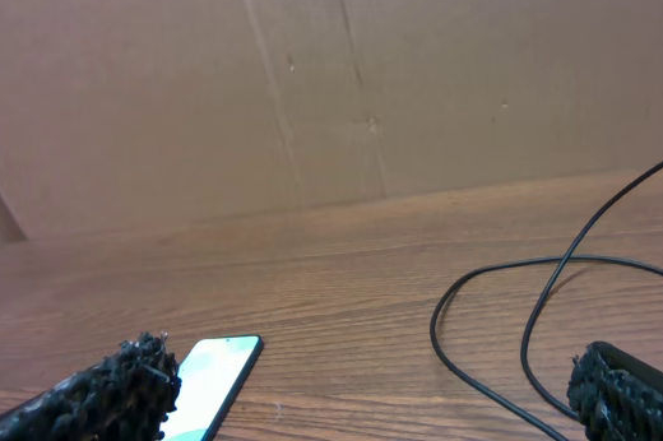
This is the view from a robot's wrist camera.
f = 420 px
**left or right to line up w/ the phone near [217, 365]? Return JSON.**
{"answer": "left"}

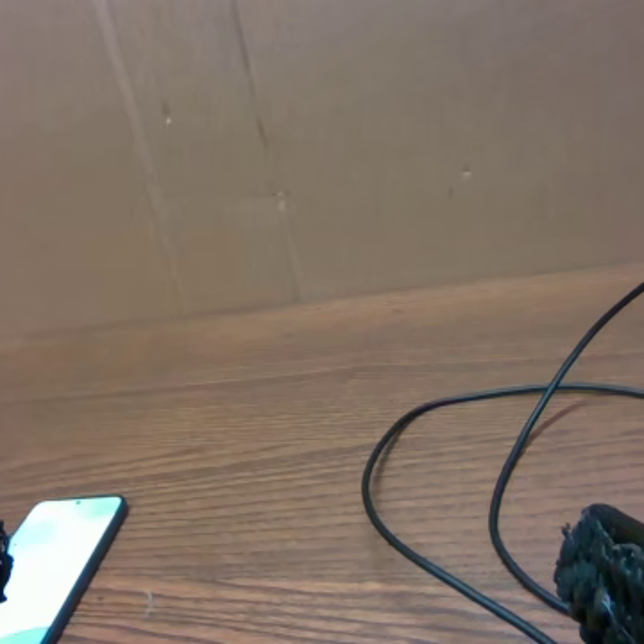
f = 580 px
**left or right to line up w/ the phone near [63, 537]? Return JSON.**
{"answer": "left"}

